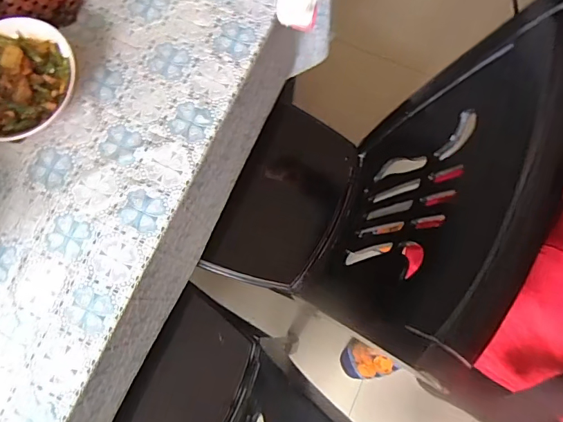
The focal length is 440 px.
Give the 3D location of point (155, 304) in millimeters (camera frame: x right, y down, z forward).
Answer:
(-212, 155, 732)

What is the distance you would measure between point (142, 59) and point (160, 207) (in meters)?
0.242

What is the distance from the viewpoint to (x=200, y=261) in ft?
3.012

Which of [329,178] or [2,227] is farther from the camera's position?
[329,178]

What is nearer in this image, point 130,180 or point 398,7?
point 130,180

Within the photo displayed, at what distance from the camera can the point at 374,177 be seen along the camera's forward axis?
865 millimetres

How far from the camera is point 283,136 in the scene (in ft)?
5.167

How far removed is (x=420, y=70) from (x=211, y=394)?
1.167 m

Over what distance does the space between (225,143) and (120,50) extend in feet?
0.724

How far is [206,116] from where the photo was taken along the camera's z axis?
2.126 ft

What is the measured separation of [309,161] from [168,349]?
3.077ft

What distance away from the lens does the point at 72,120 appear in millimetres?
641

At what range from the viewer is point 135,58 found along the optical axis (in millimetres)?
666

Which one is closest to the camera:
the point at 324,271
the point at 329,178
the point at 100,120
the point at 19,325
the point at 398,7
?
the point at 19,325

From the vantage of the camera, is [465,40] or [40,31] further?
[465,40]

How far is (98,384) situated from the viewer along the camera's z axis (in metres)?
0.636

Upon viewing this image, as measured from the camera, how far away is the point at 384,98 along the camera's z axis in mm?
1517

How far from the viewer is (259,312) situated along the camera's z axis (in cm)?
134.7

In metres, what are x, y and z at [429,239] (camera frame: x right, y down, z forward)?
(0.180, 0.033, 0.552)

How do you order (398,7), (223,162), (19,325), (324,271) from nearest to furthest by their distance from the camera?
(19,325), (223,162), (324,271), (398,7)

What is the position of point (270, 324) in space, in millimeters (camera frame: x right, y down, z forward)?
(-38, 339, 1339)

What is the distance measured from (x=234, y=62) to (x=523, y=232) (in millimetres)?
454

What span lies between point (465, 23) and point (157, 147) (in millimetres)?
1128
